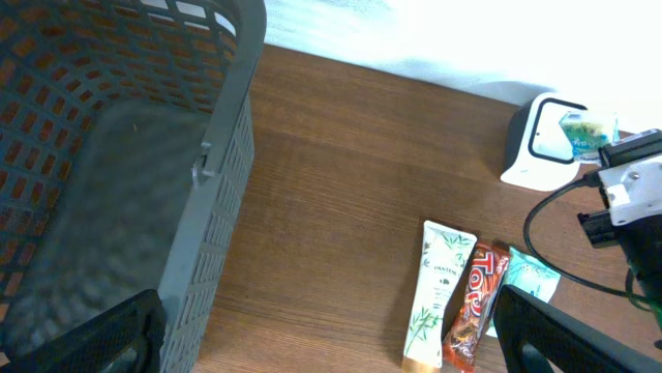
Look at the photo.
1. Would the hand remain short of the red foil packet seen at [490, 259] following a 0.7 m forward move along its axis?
nope
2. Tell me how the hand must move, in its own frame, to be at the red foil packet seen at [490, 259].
Measured from the fingertips in the gripper's frame, the red foil packet seen at [490, 259] lies 22.3 cm to the right, 22.7 cm down and 31.1 cm forward.
